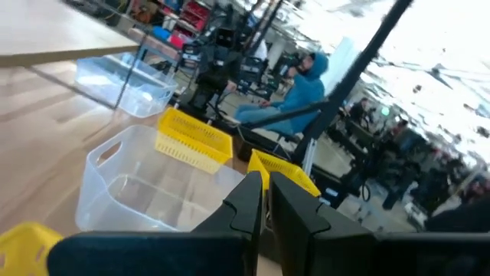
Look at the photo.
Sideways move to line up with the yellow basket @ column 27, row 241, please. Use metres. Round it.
0.17 metres to the left
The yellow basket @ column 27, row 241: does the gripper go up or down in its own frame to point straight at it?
down
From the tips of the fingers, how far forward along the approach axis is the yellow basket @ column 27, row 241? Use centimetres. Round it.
5 centimetres
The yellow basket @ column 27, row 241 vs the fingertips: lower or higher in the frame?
lower
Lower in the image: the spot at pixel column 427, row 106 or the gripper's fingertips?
the gripper's fingertips
